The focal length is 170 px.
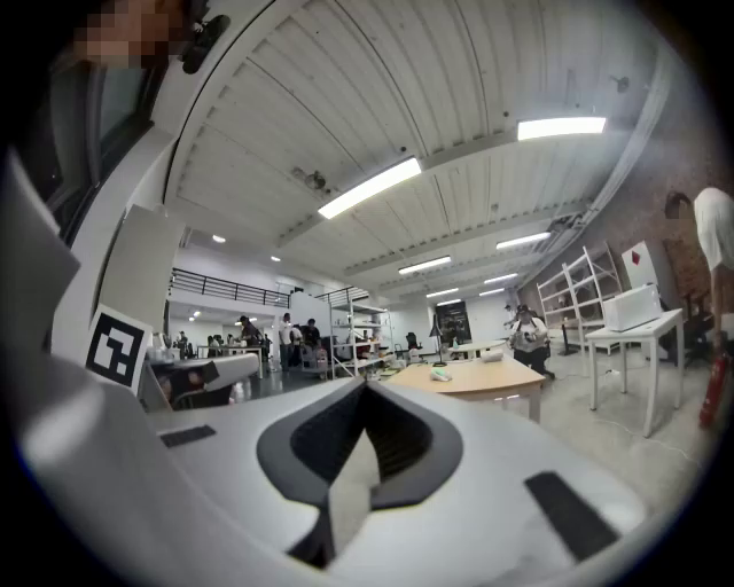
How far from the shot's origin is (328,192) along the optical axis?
211.1cm

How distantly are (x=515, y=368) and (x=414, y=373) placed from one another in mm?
834

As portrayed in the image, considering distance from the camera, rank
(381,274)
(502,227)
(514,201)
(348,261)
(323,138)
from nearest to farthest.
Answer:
(323,138) → (514,201) → (502,227) → (348,261) → (381,274)

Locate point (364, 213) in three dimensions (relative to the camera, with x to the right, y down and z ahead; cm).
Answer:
(-3.5, -126.4, 264.3)

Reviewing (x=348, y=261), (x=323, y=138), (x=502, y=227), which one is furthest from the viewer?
(x=348, y=261)

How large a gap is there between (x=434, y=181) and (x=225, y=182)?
2768mm

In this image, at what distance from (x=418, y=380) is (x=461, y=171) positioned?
8.221 ft

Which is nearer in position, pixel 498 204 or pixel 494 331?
pixel 498 204

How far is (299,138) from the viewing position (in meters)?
1.35

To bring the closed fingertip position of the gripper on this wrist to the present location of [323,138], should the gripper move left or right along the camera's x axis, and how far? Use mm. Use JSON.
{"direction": "left", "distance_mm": 423}

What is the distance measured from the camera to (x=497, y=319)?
554.8 centimetres

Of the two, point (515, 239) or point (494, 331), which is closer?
point (515, 239)

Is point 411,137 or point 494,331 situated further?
point 494,331

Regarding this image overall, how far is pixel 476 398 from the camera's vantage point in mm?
754

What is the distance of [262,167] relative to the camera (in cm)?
158.9

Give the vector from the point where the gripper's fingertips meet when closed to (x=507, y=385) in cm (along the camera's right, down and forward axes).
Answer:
(75.1, 44.0, 59.0)

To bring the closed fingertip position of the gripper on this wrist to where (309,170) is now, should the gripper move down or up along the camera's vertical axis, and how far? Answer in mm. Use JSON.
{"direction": "up", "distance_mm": 1502}

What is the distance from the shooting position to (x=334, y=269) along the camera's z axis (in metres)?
4.48

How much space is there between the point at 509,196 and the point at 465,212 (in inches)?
32.82

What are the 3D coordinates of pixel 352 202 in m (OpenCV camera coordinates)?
(-0.155, -1.026, 1.840)

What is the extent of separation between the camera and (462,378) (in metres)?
1.03

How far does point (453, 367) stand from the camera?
56.40 inches

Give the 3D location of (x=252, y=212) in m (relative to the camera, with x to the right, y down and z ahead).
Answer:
(-1.741, -1.225, 2.248)

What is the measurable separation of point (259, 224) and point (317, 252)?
1401mm

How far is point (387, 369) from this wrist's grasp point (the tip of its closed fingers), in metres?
4.85

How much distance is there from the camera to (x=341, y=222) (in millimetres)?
2823

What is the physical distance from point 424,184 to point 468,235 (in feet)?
5.63
